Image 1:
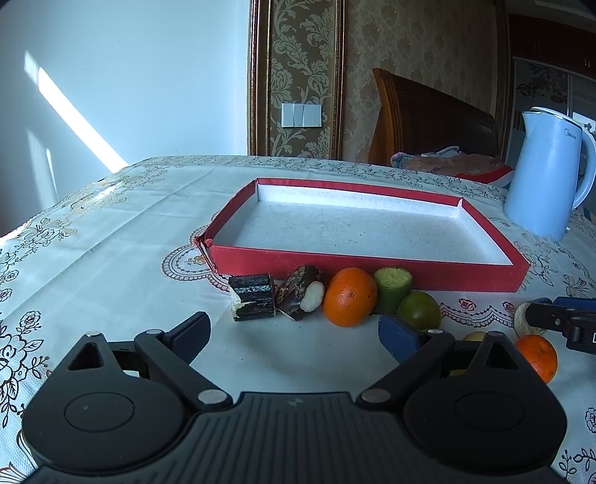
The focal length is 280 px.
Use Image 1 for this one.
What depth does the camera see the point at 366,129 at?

about 1.218m

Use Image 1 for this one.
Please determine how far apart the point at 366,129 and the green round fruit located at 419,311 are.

about 1.237m

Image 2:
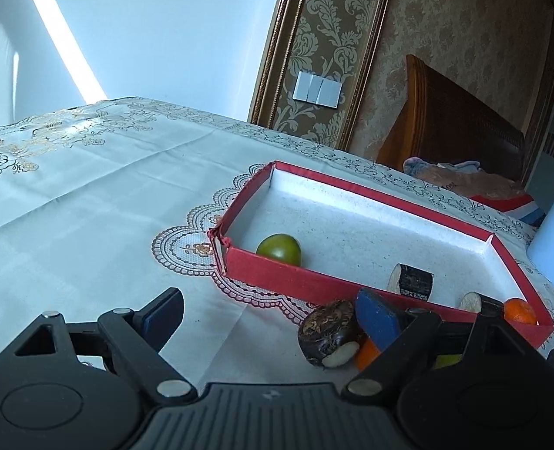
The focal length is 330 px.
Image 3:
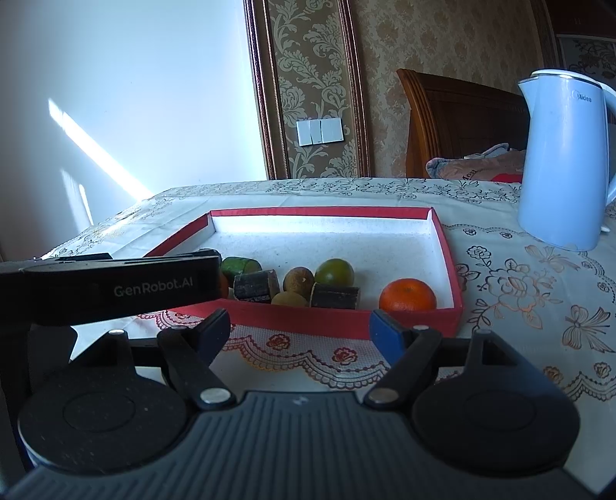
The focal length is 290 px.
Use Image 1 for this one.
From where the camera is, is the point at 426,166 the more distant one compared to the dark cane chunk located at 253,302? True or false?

true

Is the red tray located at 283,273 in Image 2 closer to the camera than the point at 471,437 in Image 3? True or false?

false

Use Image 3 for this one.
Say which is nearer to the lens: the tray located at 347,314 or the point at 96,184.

the tray located at 347,314

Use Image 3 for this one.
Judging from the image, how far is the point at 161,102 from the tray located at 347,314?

about 0.970m

